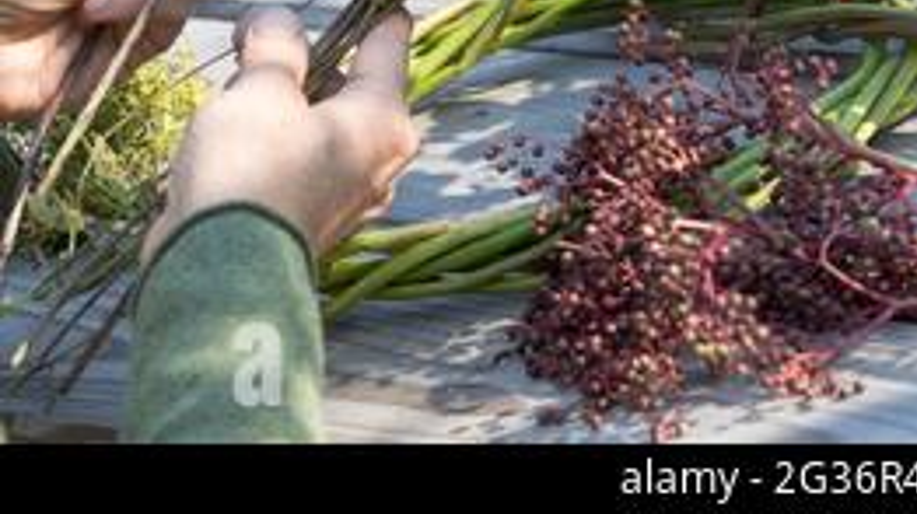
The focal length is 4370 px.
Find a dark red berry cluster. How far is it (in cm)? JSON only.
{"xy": [715, 236], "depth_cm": 162.3}
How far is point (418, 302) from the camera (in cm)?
171.6
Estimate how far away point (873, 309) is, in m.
1.65
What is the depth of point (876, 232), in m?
1.65
